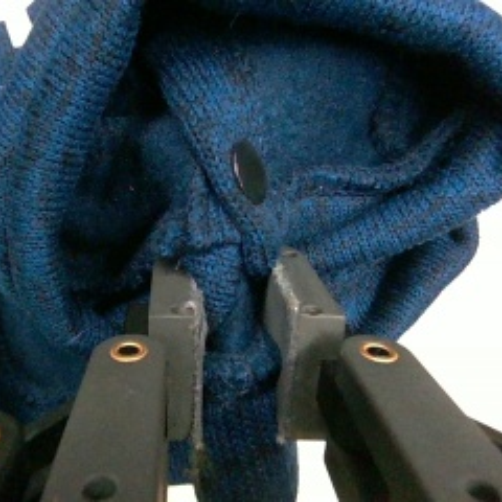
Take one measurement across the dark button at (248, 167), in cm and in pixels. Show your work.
Real span ≈ 1.2 cm
Edge pixels: (240, 143), (260, 203)
Apparent span = sqrt((260 - 240)^2 + (203 - 143)^2) = 63 px
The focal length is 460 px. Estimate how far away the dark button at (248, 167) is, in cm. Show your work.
Depth = focal length * real span / apparent span = 460 * 1.2 / 63 = 8.8 cm
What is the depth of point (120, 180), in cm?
9.7
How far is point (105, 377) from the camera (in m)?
0.065
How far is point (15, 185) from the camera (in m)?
0.081
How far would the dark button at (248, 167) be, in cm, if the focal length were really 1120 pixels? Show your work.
Depth = focal length * real span / apparent span = 1120 * 1.2 / 63 = 21.3 cm
